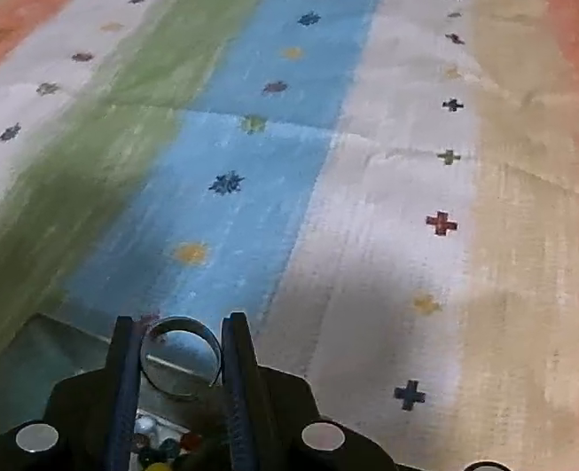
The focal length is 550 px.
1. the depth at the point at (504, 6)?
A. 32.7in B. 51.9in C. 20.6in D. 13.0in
C. 20.6in
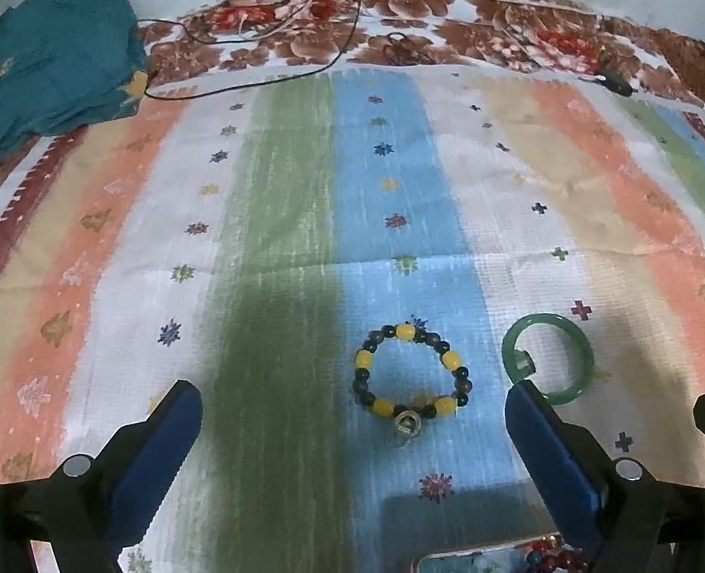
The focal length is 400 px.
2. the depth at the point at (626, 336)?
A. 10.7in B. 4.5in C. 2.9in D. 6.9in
A. 10.7in
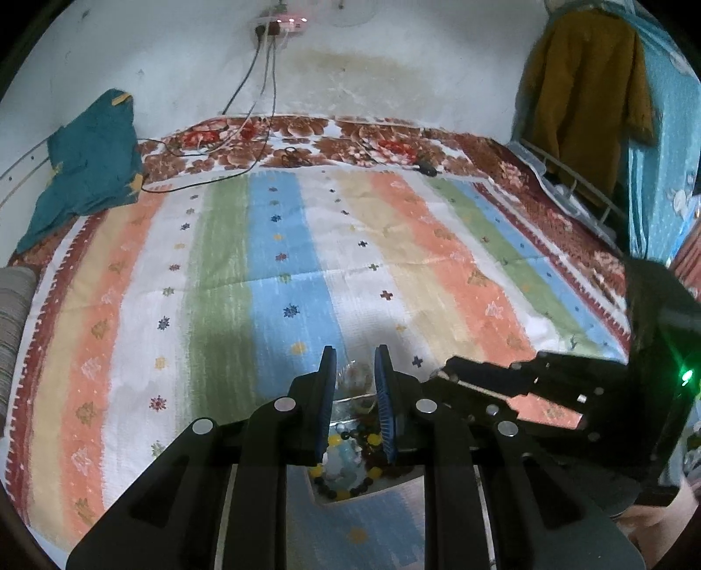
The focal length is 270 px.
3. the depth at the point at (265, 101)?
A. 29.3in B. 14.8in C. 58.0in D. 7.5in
A. 29.3in
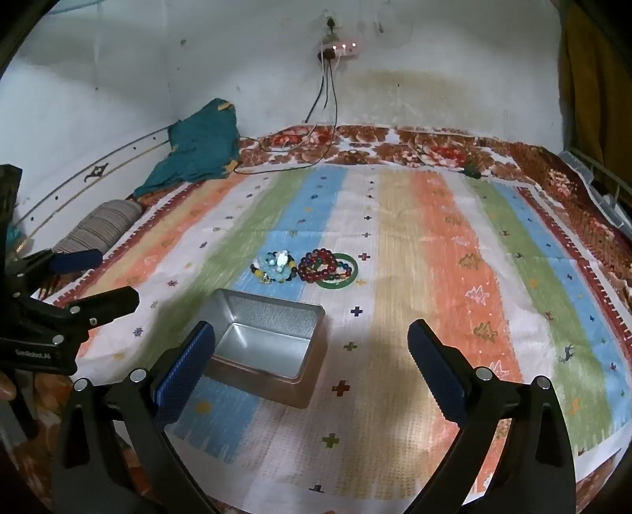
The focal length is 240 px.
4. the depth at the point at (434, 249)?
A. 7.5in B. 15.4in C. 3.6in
B. 15.4in
